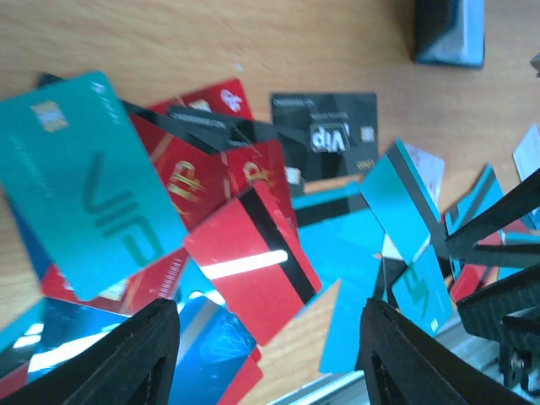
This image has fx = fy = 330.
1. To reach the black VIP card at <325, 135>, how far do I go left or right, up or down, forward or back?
33 mm to the right, 19 mm up, 130 mm forward
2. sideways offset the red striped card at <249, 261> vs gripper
12 mm to the left
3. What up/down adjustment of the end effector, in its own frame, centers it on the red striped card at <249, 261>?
38 mm down
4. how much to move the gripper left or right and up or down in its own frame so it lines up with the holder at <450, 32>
119 mm to the right, 77 mm up
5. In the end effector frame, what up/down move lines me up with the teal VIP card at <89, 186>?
16 mm up
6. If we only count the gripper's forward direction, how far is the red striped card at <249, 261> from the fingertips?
77 mm
